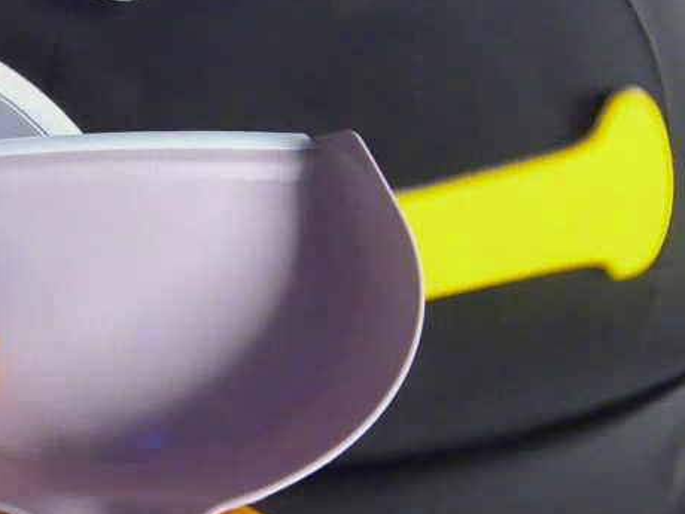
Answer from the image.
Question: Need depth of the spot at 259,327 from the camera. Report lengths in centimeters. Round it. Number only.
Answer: 16

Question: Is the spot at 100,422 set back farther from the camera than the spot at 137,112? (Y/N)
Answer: N

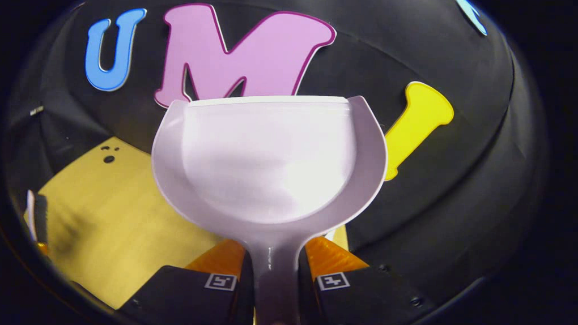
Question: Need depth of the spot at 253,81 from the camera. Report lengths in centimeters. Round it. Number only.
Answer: 25

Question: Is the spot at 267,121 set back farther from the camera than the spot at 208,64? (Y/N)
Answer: N

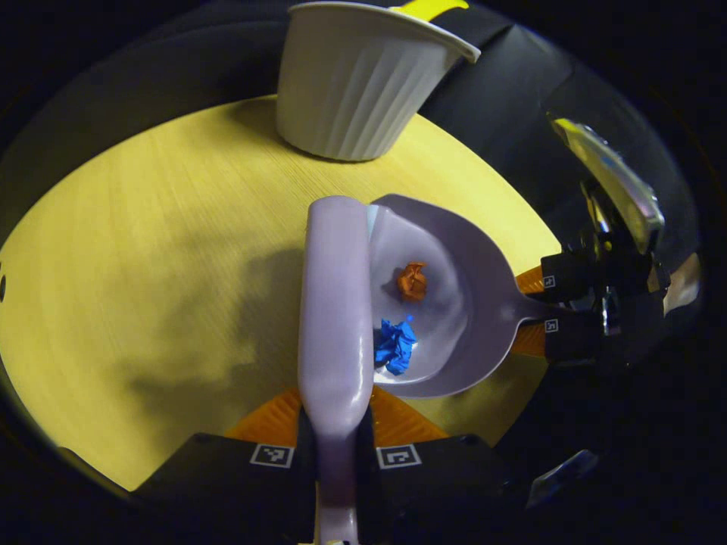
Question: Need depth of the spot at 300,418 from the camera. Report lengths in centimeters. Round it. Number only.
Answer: 9

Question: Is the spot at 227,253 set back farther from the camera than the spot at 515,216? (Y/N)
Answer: N

